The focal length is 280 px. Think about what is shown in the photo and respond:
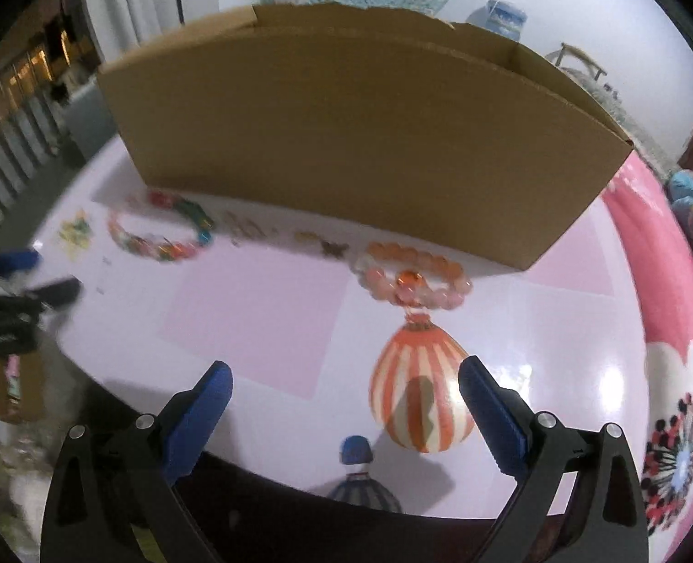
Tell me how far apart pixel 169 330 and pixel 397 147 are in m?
0.14

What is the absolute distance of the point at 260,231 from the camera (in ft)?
0.50

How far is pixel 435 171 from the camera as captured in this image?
0.11m

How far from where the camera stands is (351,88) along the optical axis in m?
0.09

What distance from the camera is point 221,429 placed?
103 millimetres

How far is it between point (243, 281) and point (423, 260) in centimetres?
9.6

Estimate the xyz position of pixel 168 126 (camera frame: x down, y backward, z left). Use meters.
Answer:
(-0.088, -0.117, 0.100)

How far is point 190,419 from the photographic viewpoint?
6.9 cm

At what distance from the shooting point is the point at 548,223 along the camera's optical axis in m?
0.12

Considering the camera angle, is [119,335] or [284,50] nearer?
[284,50]

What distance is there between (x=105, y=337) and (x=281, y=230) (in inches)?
4.89

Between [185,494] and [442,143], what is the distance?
191 mm

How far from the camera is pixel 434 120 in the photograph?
0.299 feet

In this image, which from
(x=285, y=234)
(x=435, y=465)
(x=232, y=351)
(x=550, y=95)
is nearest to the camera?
(x=550, y=95)

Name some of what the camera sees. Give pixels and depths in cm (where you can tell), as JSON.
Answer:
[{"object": "printed orange-striped hot-air balloon", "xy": [420, 394], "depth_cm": 11.6}, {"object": "multicoloured bracelet", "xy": [159, 234]}, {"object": "cardboard box", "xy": [346, 134], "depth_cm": 10.8}, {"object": "peach bead bracelet", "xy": [410, 276]}]

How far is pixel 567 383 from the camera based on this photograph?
115mm

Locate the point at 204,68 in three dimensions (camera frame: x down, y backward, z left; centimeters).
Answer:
(-9.2, -8.4, 6.1)

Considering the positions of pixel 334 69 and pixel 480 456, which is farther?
pixel 480 456
